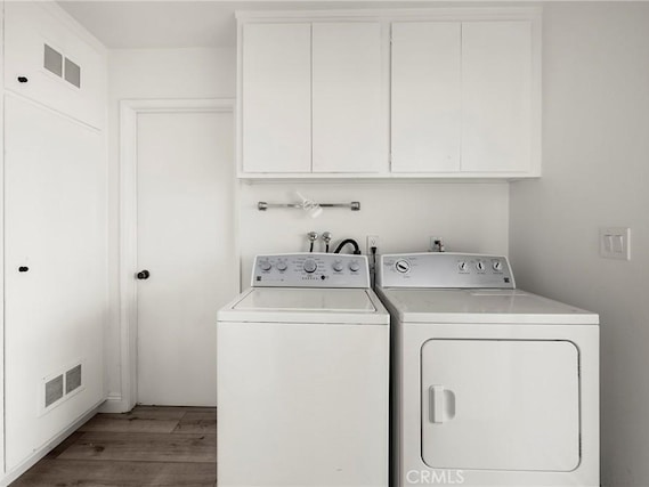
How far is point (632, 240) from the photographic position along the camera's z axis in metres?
1.39

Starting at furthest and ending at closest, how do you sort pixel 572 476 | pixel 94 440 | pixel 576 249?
pixel 94 440 → pixel 576 249 → pixel 572 476

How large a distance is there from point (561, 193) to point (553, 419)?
1028 mm

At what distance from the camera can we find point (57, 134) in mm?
1910

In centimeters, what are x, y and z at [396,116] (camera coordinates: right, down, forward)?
(37, -65, 193)

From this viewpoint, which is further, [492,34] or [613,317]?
[492,34]

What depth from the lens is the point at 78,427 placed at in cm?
220

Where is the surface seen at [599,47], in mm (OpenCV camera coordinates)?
(1129, -807, 1573)

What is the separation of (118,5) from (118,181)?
99 cm

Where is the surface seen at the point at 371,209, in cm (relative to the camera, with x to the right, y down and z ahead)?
(28, -21, 230)

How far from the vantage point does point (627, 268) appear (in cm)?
142

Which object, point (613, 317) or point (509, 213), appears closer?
point (613, 317)

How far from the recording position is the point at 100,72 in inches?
89.9

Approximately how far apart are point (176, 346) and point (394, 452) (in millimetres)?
1627

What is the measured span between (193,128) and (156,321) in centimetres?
129

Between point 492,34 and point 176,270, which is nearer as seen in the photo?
point 492,34

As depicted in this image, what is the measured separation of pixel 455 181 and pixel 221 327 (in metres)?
1.62

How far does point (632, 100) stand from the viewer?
4.64ft

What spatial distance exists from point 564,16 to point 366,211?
1332 millimetres

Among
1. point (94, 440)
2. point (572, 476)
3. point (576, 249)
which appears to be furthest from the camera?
point (94, 440)

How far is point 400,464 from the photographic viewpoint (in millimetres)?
1318

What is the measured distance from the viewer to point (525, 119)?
192 centimetres

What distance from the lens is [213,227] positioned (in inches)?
95.5
